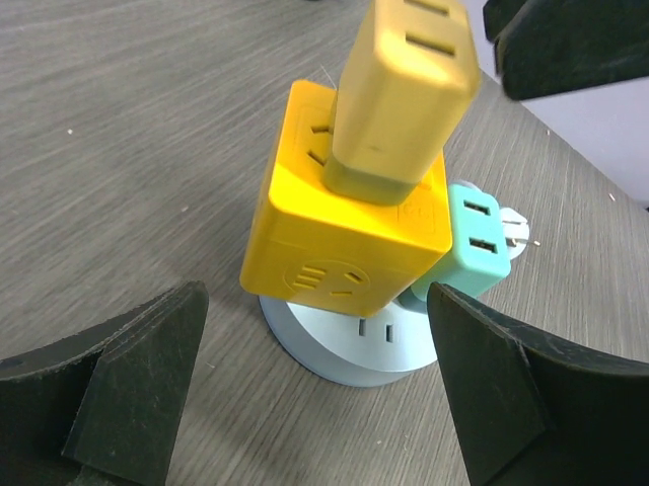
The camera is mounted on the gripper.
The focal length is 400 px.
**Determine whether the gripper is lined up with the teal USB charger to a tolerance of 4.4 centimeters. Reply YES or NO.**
NO

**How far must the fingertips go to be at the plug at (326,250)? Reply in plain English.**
It measures 3.4 centimeters.

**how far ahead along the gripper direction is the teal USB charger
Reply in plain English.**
0.6 centimeters in the pointing direction.

